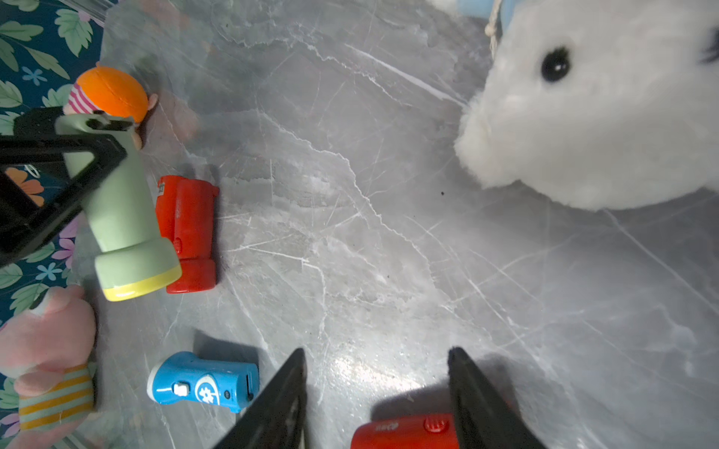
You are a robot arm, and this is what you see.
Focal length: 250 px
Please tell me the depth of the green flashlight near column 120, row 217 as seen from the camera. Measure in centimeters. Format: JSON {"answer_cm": 17.6}
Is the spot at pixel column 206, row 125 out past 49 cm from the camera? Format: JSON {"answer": false}
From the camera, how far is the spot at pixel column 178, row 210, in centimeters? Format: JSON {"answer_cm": 28.9}
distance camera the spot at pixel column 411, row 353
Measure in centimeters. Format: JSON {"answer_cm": 20.6}
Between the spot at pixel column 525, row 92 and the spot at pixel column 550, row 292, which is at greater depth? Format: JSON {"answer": "spot at pixel column 550, row 292"}
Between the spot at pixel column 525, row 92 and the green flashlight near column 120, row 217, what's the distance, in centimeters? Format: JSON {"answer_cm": 26.1}
